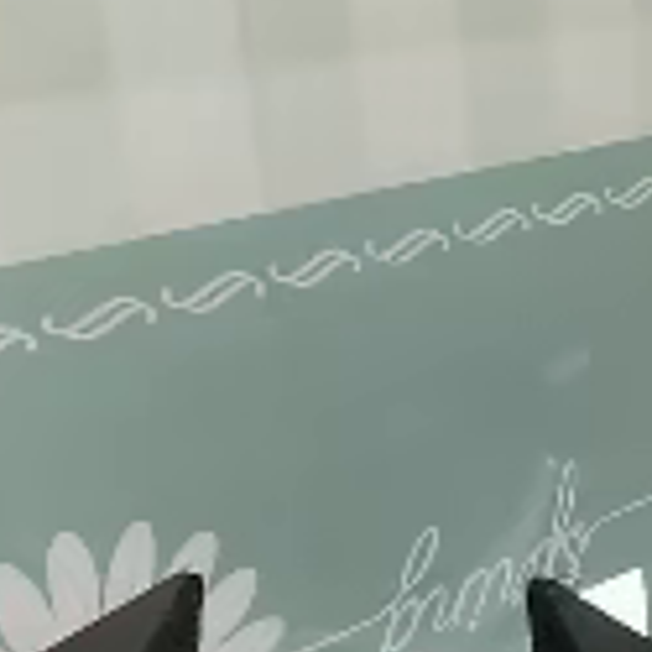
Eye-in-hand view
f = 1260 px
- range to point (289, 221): 14.3 inches
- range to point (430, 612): 15.9 inches
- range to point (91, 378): 13.1 inches
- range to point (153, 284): 13.4 inches
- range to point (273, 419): 14.4 inches
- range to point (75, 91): 12.8 inches
